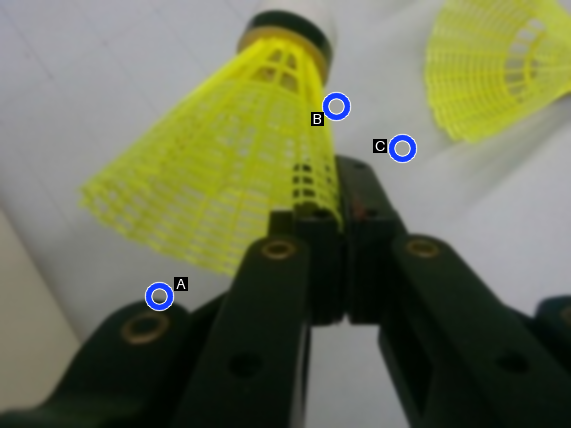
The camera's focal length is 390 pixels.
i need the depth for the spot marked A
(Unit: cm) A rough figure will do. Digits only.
17
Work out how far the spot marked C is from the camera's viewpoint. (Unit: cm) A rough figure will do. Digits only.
17
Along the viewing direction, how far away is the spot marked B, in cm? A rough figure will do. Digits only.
18
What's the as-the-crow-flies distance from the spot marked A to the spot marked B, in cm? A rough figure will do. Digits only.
12
